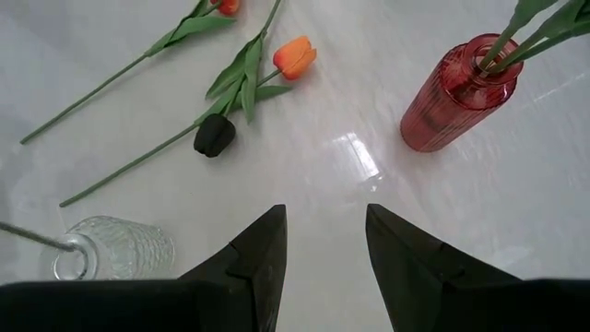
> Suppose a sound pulse were emitted from the camera. Which would it hit later, the red vase near (464, 92) or the black tulip near (216, 134)?
[A] the black tulip
[B] the red vase
A
> A card covers exactly one half of the image, right or left. Which half must it be if the red vase near (464, 92) is showing?
[A] right
[B] left
B
> If a wiper moved leftward across the whole photo, which would it pass later, the red vase near (464, 92) or the black tulip near (216, 134)?
[A] the red vase
[B] the black tulip
B
